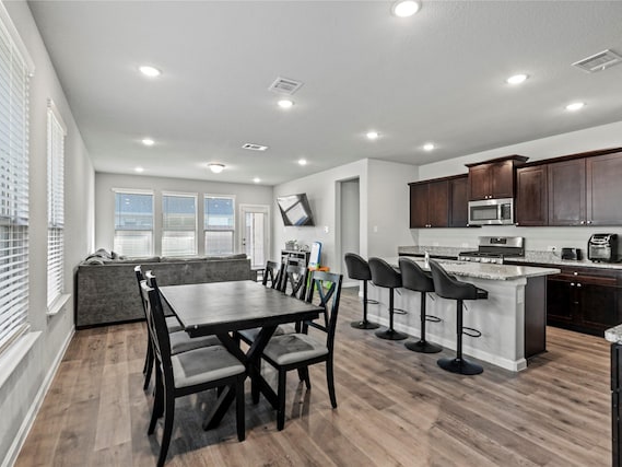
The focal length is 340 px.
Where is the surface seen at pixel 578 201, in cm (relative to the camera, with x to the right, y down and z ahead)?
(350, -41, 436)

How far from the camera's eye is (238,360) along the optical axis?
2153 millimetres

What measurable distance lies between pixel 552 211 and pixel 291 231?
234 inches

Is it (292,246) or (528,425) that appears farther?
(292,246)

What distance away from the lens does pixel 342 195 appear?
7848 millimetres

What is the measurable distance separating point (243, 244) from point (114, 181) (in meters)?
3.43

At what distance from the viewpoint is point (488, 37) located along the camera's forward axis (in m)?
2.40

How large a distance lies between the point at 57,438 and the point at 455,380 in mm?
2830

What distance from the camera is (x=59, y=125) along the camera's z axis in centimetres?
325

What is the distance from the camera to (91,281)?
177 inches

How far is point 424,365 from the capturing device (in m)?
3.14

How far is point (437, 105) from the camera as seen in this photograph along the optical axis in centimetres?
370

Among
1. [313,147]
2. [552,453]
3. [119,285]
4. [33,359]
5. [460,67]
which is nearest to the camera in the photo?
[552,453]

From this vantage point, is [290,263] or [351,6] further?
[290,263]

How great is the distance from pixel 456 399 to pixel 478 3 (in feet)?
8.75

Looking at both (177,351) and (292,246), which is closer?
(177,351)

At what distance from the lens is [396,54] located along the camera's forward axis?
2637 mm

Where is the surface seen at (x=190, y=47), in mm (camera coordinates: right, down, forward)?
(-895, -1390, 2613)

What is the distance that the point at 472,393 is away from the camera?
2.60 metres

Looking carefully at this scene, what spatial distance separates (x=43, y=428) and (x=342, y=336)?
274 centimetres

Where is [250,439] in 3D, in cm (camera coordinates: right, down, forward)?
(-36, 123, 207)

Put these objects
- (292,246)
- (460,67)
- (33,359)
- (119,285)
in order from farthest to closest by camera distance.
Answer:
1. (292,246)
2. (119,285)
3. (460,67)
4. (33,359)

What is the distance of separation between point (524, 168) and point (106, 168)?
796 centimetres
